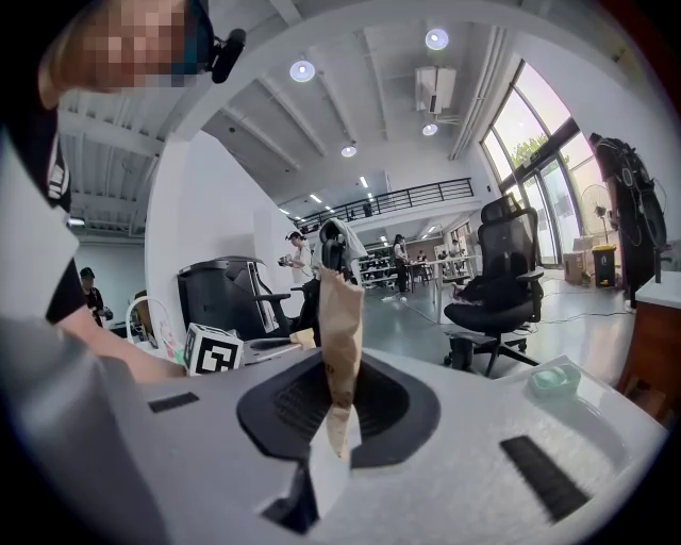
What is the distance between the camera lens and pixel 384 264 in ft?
18.956

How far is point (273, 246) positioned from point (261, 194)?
195.5 cm

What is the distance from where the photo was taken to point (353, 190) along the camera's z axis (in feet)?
21.421

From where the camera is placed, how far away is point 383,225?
5440 millimetres

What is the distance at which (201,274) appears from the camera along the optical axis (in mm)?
937

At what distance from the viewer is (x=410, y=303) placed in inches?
112.89

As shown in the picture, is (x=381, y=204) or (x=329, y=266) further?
(x=381, y=204)

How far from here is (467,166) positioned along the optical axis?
4020mm

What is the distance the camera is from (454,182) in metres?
4.552

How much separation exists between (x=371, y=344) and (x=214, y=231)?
2.663m

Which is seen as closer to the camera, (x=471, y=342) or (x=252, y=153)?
(x=471, y=342)

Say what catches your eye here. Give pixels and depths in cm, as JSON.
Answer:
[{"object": "brown paper sleeve", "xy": [342, 314], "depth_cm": 7.9}]

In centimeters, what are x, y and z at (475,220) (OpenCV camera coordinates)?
(452.1, -162.4, 442.7)

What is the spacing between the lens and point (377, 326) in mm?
2126

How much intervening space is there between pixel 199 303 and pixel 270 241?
52.16 inches

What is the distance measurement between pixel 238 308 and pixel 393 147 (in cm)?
685.4

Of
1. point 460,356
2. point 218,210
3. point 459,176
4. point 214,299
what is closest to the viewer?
point 460,356

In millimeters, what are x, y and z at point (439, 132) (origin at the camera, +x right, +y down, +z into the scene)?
(3380, -4716, 4031)
